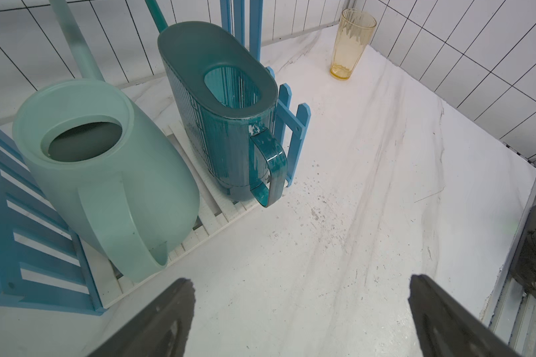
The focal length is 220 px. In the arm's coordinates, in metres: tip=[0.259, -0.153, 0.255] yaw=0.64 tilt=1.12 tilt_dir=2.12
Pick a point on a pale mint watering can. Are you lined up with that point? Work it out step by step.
Pale mint watering can: pixel (113, 176)
Going straight down, the gripper lands at: (255, 318)
Error right in the image ≈ -0.132 m
Error up in the image ≈ 0.081 m
Image right, in the arm's axes = (cos(yaw), sin(yaw)) = (cos(0.64), sin(0.64)) = (0.802, 0.597)
Image up, in the arm's axes = (-sin(yaw), cos(yaw)) = (-0.597, 0.802)
Move = error right × image right + error up × image up = -0.132 × (0.802, 0.597) + 0.081 × (-0.597, 0.802) = (-0.154, -0.014) m
Target = tip + move = (0.259, -0.153) + (-0.154, -0.014) = (0.105, -0.167) m
Distance to move = √((-0.154)² + (-0.014)²) = 0.155 m
Lined up (within 0.02 m)? 0.155 ≥ 0.02, so no
